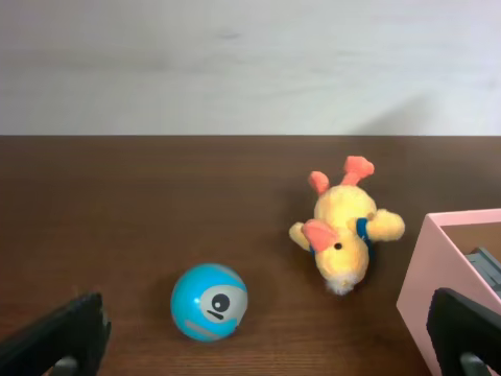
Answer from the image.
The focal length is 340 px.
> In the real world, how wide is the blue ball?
5.5 centimetres
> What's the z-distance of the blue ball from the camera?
24.0 centimetres
